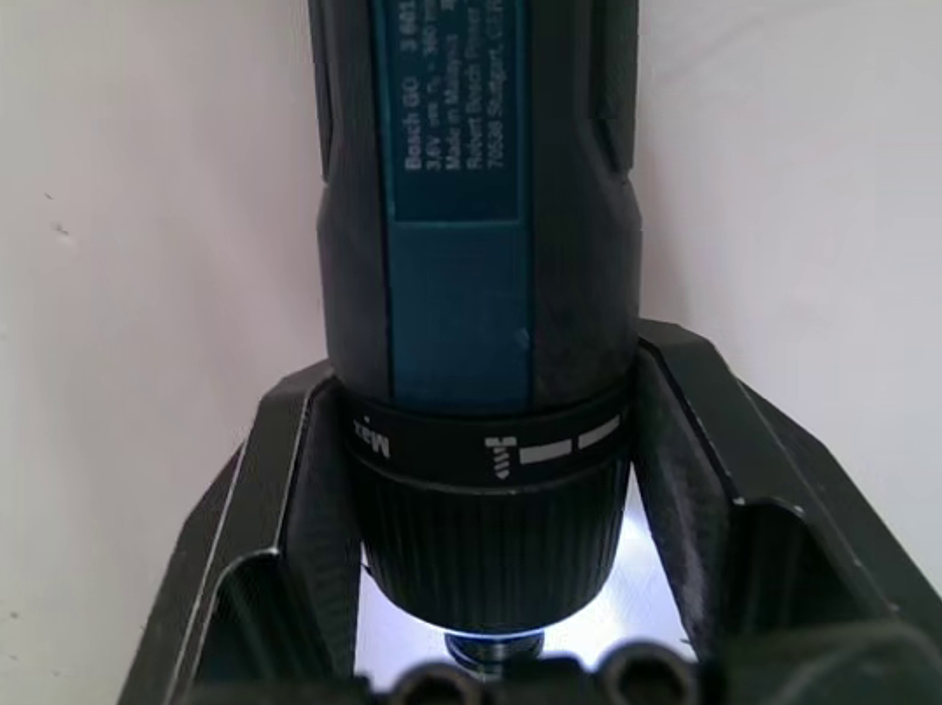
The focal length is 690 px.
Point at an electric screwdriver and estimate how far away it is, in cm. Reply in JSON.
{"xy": [475, 16], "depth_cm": 6.1}
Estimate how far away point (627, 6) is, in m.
0.067
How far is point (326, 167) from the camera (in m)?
0.074
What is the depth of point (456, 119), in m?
0.064
